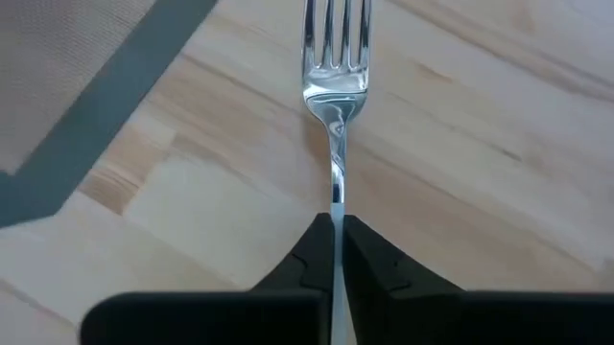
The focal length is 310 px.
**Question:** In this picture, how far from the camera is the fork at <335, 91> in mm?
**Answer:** 120

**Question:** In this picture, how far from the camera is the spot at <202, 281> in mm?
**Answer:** 129

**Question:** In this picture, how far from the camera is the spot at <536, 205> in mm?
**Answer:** 135

